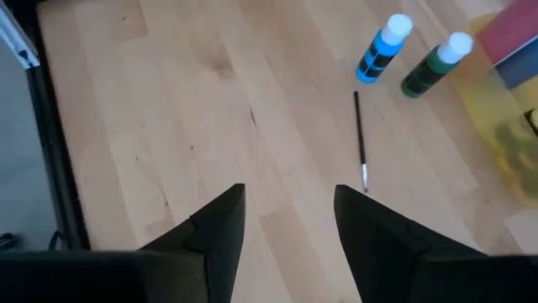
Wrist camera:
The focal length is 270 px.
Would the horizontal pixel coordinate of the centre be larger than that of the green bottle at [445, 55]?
no
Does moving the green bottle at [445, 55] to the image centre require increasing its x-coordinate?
no
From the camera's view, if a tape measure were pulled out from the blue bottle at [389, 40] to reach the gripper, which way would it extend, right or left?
left
